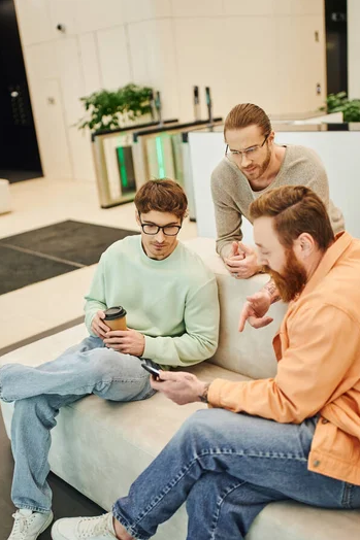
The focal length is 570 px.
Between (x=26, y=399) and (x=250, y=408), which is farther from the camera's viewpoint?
(x=26, y=399)

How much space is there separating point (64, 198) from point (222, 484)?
327 inches

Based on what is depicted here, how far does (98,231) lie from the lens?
6.99 metres

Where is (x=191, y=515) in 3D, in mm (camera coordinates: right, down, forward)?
(31, 681, 1577)

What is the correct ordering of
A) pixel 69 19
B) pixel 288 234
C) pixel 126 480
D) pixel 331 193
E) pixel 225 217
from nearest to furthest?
pixel 288 234 → pixel 126 480 → pixel 225 217 → pixel 331 193 → pixel 69 19

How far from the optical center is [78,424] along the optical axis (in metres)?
2.17

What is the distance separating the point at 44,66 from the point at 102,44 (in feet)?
5.71

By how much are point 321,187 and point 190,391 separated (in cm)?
106

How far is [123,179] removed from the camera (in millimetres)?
8465

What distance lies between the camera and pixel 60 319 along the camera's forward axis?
436cm

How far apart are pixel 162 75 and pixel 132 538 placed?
813 centimetres

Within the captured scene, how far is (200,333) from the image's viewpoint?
2.22 m

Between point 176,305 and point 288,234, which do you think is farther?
point 176,305

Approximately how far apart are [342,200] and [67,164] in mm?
8030

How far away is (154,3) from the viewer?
859 centimetres

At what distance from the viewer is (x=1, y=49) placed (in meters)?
11.7

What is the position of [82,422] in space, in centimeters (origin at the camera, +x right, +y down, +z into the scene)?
(-37, 57, 215)

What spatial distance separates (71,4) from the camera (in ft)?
31.7

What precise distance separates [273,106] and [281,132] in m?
6.81

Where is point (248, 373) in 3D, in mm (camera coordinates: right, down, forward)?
(284, 433, 2385)

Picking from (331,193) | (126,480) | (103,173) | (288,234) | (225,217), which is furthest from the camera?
(103,173)

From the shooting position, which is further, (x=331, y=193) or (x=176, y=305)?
(x=331, y=193)

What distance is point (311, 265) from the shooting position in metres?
1.53
